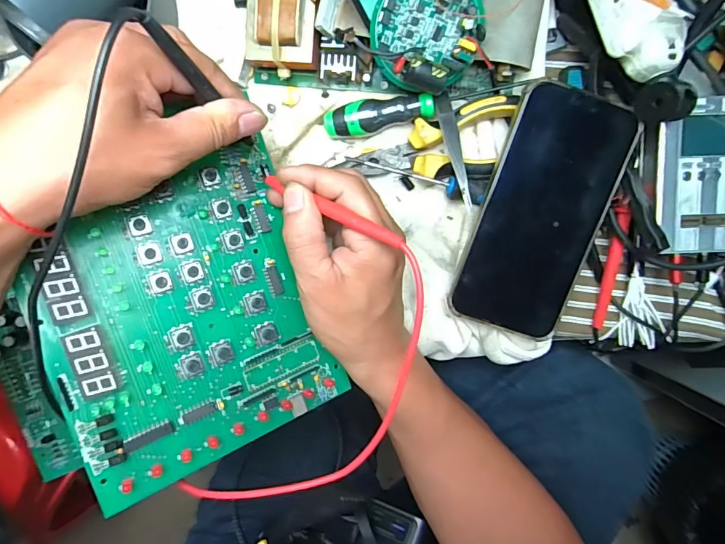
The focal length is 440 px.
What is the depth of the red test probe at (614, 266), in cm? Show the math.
Edges: (624, 198), (597, 333)
Real span across the view ≈ 10.1 cm
Span in the image = √((624 − 597)² + (333 − 198)²) = 138 px
Depth = focal length × real span / span in the image = 440 × 10.1 / 138 = 32.2 cm
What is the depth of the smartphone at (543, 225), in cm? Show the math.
Edges: (588, 93), (501, 329)
Real span across the view ≈ 16.8 cm
Span in the image = √((588 − 501)² + (329 − 93)²) = 252 px
Depth = focal length × real span / span in the image = 440 × 16.8 / 252 = 29.3 cm
